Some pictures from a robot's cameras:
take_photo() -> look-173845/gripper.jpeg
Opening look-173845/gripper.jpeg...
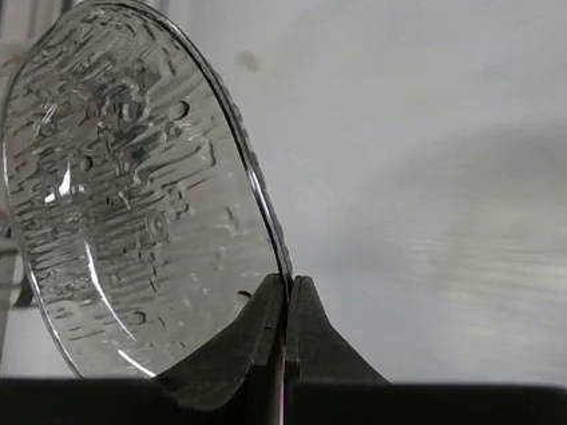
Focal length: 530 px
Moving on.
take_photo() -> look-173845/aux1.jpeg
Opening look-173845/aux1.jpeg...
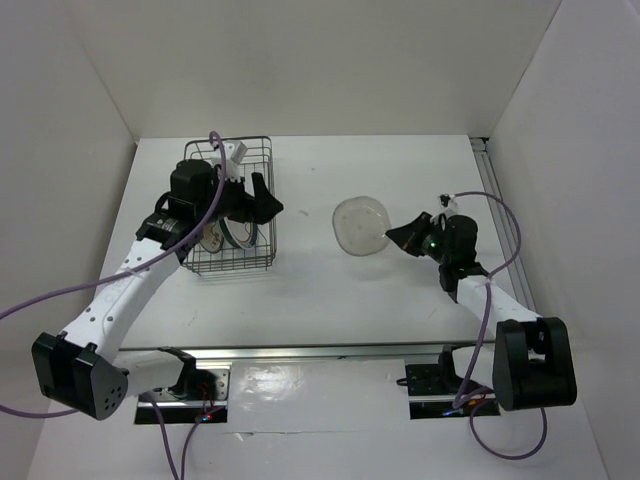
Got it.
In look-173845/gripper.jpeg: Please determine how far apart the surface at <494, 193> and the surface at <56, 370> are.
55.4 cm.

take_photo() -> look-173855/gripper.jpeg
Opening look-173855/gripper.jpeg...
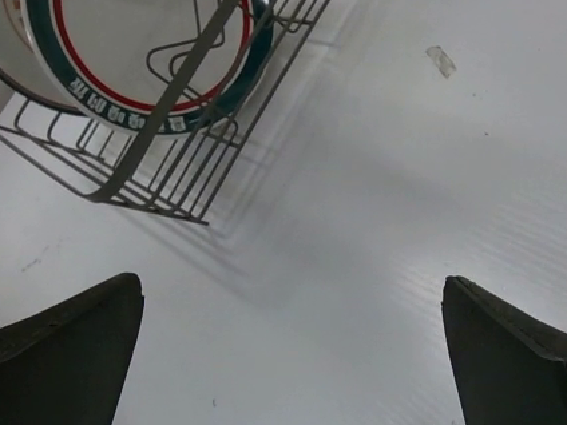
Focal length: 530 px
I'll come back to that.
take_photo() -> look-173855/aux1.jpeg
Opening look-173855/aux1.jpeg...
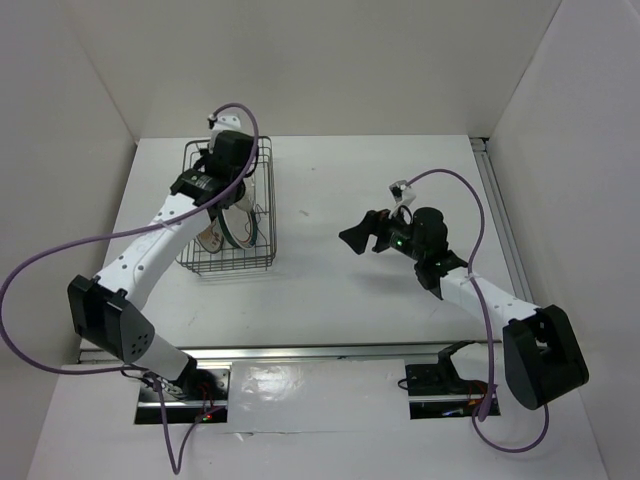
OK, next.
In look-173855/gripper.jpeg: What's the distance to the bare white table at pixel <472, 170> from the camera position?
30.3 cm.

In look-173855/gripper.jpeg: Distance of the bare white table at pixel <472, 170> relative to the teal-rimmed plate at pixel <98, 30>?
27.3 cm.

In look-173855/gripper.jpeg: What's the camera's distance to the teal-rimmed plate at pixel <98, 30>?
37.6 cm.

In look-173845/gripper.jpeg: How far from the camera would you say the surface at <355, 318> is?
28.1 cm.

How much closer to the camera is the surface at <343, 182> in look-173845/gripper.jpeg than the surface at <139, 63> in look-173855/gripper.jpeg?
8.6 cm.

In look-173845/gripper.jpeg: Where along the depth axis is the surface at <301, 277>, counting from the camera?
13.9 cm.

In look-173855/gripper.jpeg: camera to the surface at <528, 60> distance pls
31.0 cm.

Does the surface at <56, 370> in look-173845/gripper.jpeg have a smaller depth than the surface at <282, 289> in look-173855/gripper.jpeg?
No.

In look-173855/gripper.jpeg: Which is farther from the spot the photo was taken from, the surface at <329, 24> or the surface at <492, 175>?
The surface at <329, 24>.

